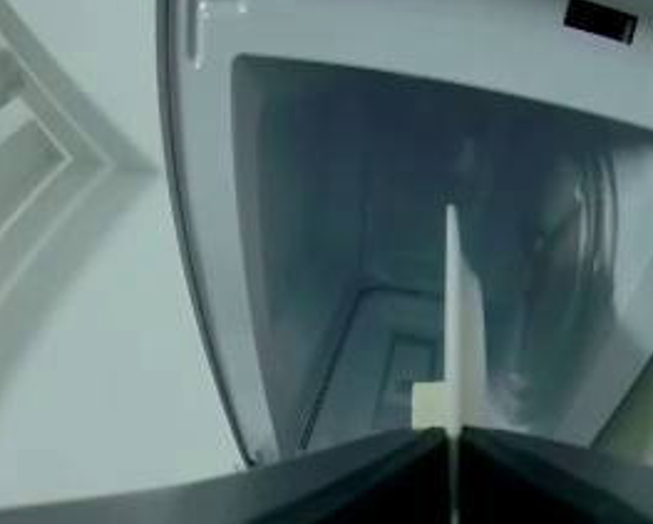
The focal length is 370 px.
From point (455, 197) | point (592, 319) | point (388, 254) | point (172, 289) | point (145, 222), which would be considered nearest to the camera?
point (592, 319)

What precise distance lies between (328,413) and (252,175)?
239mm

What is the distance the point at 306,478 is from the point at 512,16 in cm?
13.4

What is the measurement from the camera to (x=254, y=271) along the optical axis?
0.182 m

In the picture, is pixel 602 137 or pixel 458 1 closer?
pixel 458 1

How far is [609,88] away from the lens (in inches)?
3.47

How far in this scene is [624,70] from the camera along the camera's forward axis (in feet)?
0.274

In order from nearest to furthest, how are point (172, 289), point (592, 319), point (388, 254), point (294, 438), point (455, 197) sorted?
point (592, 319) → point (294, 438) → point (455, 197) → point (388, 254) → point (172, 289)

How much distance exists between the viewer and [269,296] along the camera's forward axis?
202 mm

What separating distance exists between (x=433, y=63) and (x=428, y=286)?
1.274ft

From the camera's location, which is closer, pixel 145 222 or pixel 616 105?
pixel 616 105

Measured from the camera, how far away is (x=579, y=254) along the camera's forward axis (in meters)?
0.168

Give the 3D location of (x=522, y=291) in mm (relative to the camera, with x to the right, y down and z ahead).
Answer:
(162, 27, 285)

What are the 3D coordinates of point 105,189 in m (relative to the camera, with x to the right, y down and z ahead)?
(-0.594, -0.180, 0.991)

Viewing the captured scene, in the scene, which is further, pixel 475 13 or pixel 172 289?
pixel 172 289

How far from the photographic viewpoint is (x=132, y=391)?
613 millimetres

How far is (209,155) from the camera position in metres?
0.151

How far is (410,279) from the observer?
0.477 meters

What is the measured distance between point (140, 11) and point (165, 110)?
72.1 cm

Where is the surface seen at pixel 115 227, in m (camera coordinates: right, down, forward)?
(-0.498, -0.075, 0.887)

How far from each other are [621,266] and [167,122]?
20.3 cm

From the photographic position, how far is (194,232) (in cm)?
17.4

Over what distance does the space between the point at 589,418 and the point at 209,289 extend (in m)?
0.214
